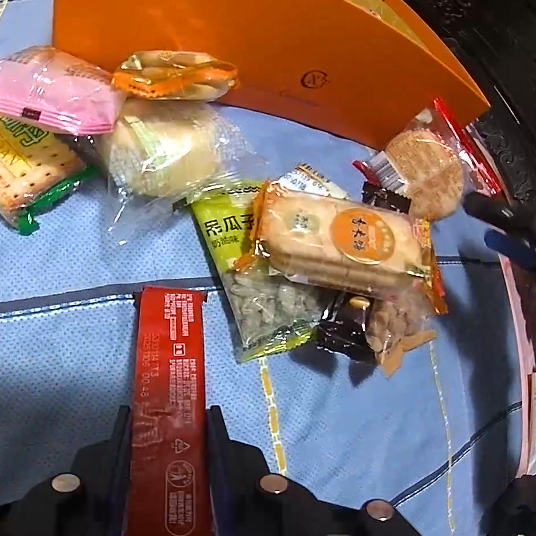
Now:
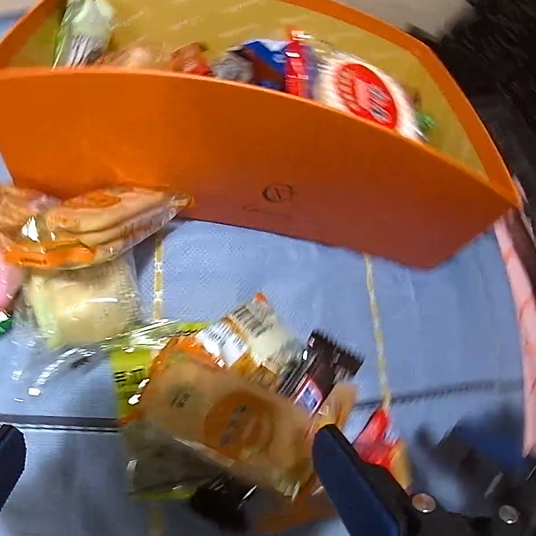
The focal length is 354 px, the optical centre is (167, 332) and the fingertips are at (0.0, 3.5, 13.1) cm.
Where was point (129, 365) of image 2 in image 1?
[221, 212]
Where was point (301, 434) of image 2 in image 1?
[414, 232]
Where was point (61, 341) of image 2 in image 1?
[165, 178]
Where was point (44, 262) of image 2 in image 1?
[152, 92]
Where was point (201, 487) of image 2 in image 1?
[316, 325]
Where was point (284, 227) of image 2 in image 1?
[307, 116]
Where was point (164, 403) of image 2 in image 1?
[285, 228]
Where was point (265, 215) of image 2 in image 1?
[296, 102]
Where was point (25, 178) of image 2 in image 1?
[75, 50]
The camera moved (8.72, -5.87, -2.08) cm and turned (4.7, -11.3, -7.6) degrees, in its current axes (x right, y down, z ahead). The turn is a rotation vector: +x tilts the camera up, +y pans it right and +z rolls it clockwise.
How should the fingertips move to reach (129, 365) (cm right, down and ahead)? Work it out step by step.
In image 1: (221, 212)
Lens distortion: small
Corrected for the turn = (221, 212) rotated by (-4.7, 11.3, 7.6) degrees = (308, 251)
Disparity in x = 308 − 129 = 179 px
Pixels from centre = 308 − 167 = 141 px
Depth = (focal length × move right − pixels from centre × move ahead) / disparity = (354 × 8.72 − 141 × (-2.08)) / 179 = (3086.88 − (-293.28)) / 179 = 3380.16 / 179 = 18.9 cm
Right of the camera = (x − centre x) × depth / focal length = (129 − 167) × 18.9 / 354 = -2.0 cm
Down from the camera = (y − centre y) × depth / focal length = (365 − 332) × 18.9 / 354 = 1.8 cm
From the fingertips = (right, down, depth) − fingertips = (-2.0, 1.8, 18.9) − (0.0, 3.5, 13.1) = (-2.0, -1.7, 5.8) cm
Would the fingertips close on that exact spot? no
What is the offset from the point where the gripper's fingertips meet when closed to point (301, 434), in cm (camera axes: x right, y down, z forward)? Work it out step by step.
In image 1: (414, 232)
Lens distortion: too large to triangulate
Estimated depth ≈ 13.4 cm
Right of the camera ≈ 5.5 cm
Down from the camera ≈ 4.2 cm
From the fingertips = (right, down, depth) − fingertips = (5.5, 4.2, 13.4) − (0.0, 3.5, 13.1) = (5.5, 0.7, 0.3) cm
Would the fingertips close on that exact spot? no
